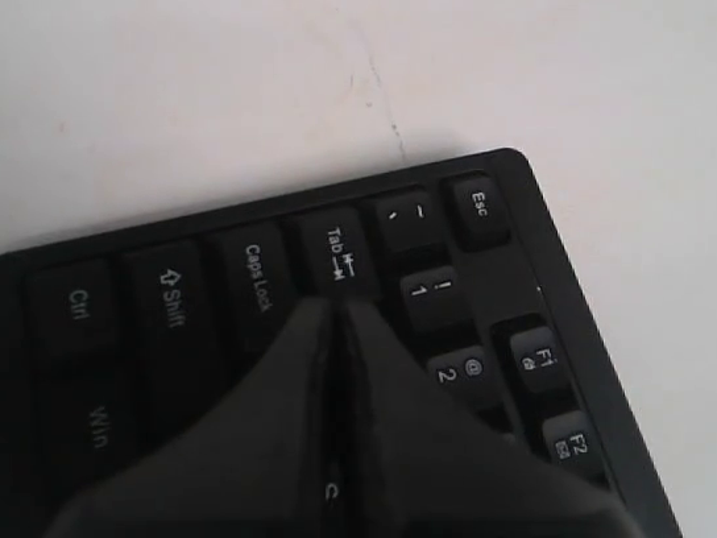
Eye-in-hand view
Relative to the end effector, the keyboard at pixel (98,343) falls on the left.
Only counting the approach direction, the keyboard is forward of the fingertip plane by 13 millimeters.
